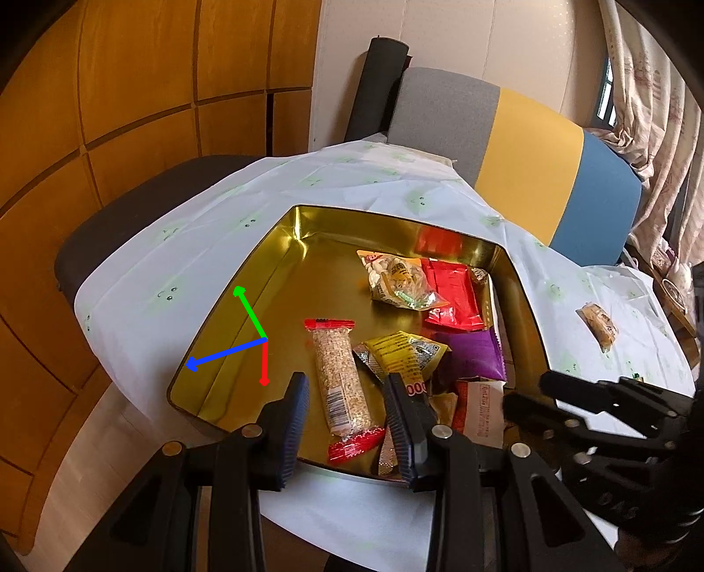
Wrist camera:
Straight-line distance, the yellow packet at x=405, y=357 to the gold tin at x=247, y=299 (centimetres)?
Approx. 15.5 cm.

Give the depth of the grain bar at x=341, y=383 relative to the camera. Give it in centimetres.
Approx. 18.8 cm.

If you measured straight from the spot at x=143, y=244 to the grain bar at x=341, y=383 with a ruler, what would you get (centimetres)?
Approx. 36.4 cm.

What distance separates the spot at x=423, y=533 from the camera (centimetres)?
Approx. 13.7 cm.

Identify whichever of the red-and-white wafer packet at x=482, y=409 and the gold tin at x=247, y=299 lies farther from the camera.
The gold tin.

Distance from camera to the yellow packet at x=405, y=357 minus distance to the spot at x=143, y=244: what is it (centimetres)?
Approx. -12.4 cm.

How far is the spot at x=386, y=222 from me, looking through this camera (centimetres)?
Approx. 31.9 cm.

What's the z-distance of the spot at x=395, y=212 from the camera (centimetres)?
Approx. 41.6 cm.

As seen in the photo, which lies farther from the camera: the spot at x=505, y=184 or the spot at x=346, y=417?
The spot at x=505, y=184.

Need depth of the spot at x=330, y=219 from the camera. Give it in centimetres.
Approx. 33.2 cm.

